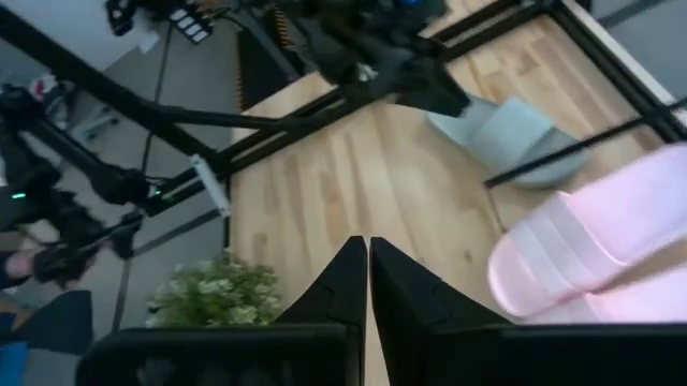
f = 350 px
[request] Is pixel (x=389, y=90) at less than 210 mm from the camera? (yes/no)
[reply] no
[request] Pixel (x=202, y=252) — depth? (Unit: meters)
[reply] 2.060 m
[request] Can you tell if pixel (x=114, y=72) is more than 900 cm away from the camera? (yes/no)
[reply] no
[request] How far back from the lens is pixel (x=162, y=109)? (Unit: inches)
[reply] 26.2 in
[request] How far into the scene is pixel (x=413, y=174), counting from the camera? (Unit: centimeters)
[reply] 60.1 cm
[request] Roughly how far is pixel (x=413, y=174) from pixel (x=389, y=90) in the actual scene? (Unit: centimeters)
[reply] 26.9 cm
